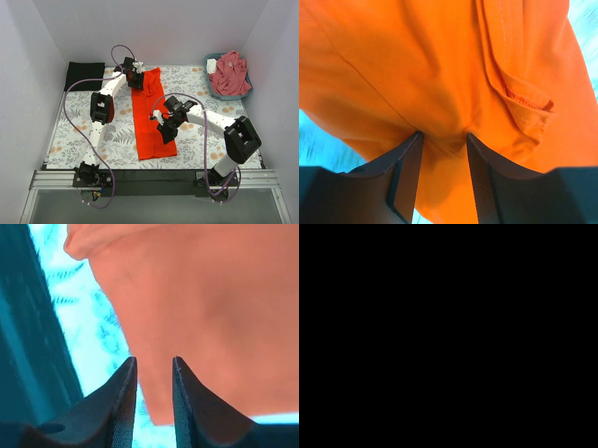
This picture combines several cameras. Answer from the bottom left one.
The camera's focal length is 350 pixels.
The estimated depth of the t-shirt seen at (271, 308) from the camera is 181 millimeters.
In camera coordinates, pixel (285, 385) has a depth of 192 millimeters.
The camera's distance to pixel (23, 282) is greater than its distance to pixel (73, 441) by 191 millimeters.
